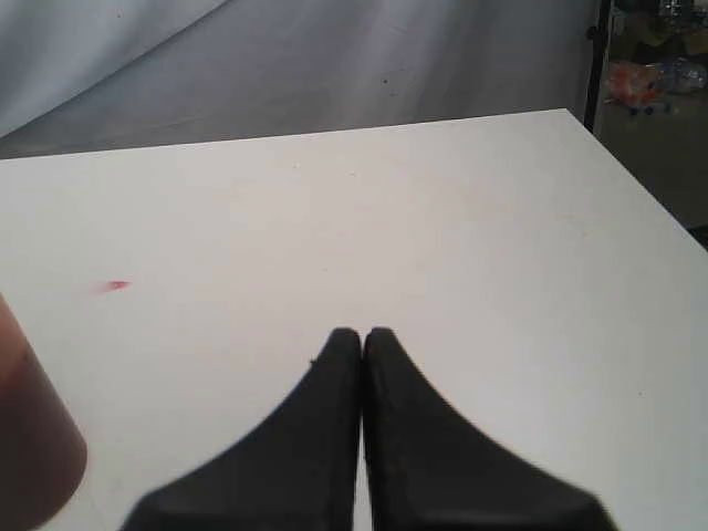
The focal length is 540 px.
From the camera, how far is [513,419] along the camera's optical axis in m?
0.320

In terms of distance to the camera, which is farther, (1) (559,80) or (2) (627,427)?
(1) (559,80)

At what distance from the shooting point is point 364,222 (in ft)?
1.661

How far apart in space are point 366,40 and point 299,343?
874 mm

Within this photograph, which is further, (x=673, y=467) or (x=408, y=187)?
(x=408, y=187)

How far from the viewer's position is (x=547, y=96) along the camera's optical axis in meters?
1.207

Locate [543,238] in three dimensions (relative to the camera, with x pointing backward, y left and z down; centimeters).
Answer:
(-46.4, -16.1, -0.4)

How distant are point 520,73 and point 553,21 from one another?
11.5cm

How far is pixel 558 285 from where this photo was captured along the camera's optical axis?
413 mm

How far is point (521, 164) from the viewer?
0.574 m

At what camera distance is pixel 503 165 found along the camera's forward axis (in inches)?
22.65

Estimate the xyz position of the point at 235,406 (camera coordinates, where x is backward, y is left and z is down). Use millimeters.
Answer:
(-344, 74, 103)

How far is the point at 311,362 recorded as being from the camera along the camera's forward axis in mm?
368

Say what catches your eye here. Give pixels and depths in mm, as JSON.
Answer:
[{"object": "bottle", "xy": [34, 443], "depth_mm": 281}]

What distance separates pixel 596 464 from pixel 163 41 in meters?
1.050

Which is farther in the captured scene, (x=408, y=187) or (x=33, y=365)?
(x=408, y=187)

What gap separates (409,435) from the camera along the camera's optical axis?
0.073 meters

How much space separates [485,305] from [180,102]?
0.919m
